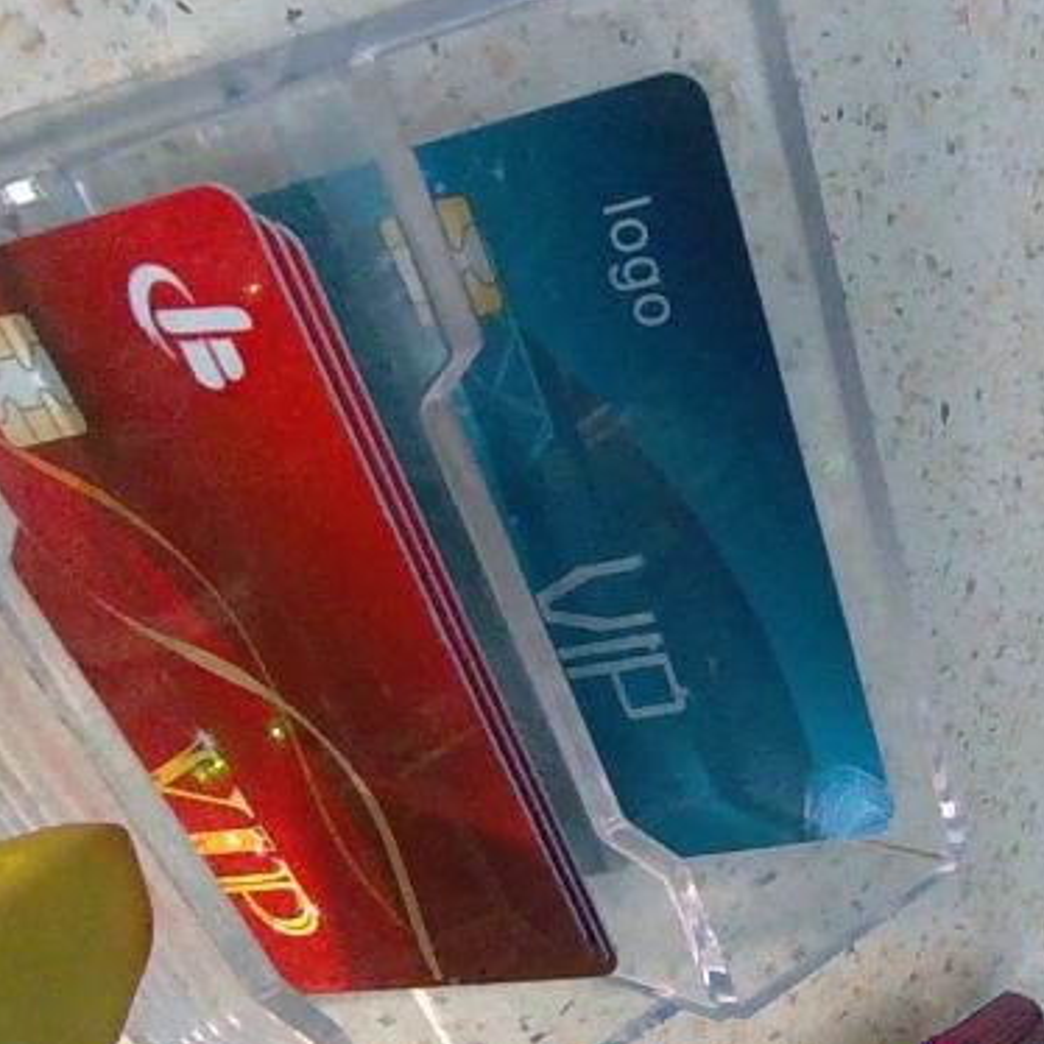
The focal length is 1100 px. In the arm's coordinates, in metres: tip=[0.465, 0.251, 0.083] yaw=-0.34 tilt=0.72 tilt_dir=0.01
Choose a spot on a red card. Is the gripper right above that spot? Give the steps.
Red card: pixel (213, 551)
Going straight down, the gripper lands at: (564, 794)
Offset right in the picture: about -0.027 m
Offset up in the picture: about 0.028 m
Picture right, in the arm's axes = (cos(yaw), sin(yaw)) = (cos(-0.34), sin(-0.34)) = (0.943, -0.333)
Picture up, in the arm's axes = (-sin(yaw), cos(yaw)) = (0.333, 0.943)
Move = offset right * picture right + offset up * picture up = -0.027 * (0.943, -0.333) + 0.028 * (0.333, 0.943) = (-0.016, 0.035) m
New position = tip + move = (0.465, 0.251) + (-0.016, 0.035) = (0.449, 0.286) m
Length of the move = sqrt((-0.016)^2 + 0.035^2) = 0.038 m
Lined up (within 0.02 m)? 0.038 >= 0.02, so no
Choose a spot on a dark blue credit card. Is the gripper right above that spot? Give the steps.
Dark blue credit card: pixel (749, 676)
Going straight down, the gripper lands at: (564, 794)
Offset right in the picture: about 0.021 m
Offset up in the picture: about 0.006 m
Picture right, in the arm's axes = (cos(yaw), sin(yaw)) = (cos(-0.34), sin(-0.34)) = (0.943, -0.333)
Picture up, in the arm's axes = (-sin(yaw), cos(yaw)) = (0.333, 0.943)
Move = offset right * picture right + offset up * picture up = 0.021 * (0.943, -0.333) + 0.006 * (0.333, 0.943) = (0.022, -0.001) m
New position = tip + move = (0.465, 0.251) + (0.022, -0.001) = (0.487, 0.250) m
Length of the move = sqrt(0.022^2 + (-0.001)^2) = 0.022 m
Lined up (within 0.02 m)? 0.022 >= 0.02, so no
